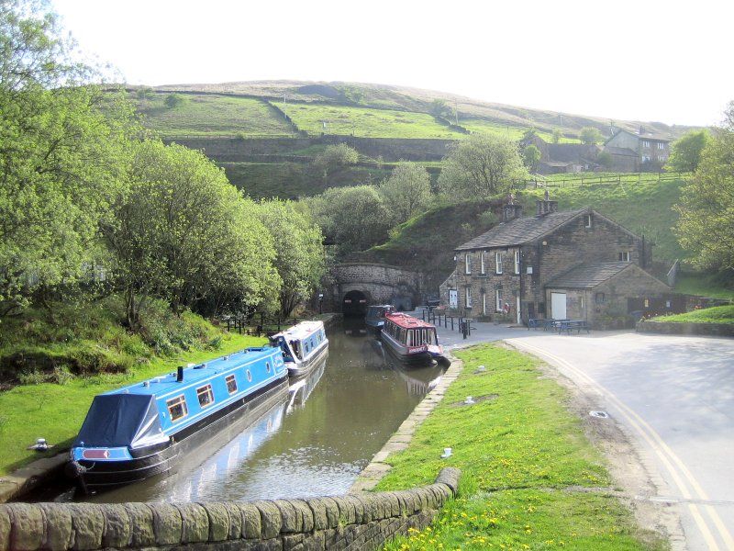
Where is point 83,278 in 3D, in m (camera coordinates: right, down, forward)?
(-8.57, 0.10, 19.09)

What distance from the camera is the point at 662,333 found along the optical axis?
25.7 m

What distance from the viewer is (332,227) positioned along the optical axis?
183ft

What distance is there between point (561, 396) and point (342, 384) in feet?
35.4

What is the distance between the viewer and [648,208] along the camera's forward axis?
46.6m

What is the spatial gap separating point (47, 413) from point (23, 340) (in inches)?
144

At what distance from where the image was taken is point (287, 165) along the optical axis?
77.5 meters

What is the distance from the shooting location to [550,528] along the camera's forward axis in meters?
6.89

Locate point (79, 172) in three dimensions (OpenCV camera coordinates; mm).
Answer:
(-6996, -2511, 15383)

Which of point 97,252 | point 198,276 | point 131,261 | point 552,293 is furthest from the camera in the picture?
point 552,293

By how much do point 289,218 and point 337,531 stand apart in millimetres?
35778

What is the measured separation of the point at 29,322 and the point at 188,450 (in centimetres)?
693

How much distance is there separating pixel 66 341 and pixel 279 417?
6378mm

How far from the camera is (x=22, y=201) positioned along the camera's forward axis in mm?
13359

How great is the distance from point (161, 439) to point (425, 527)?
7516mm

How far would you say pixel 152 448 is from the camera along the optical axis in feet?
41.1

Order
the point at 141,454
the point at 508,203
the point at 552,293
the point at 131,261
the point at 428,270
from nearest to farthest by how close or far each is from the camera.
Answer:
the point at 141,454
the point at 131,261
the point at 552,293
the point at 508,203
the point at 428,270

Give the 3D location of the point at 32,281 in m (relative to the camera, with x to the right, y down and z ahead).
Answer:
(-9.72, 0.17, 18.38)

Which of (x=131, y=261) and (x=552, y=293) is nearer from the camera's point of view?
(x=131, y=261)

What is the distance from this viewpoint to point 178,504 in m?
4.18

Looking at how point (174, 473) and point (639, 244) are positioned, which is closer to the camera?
point (174, 473)

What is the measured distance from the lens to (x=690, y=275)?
37250 mm

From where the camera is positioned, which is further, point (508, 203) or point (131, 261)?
point (508, 203)
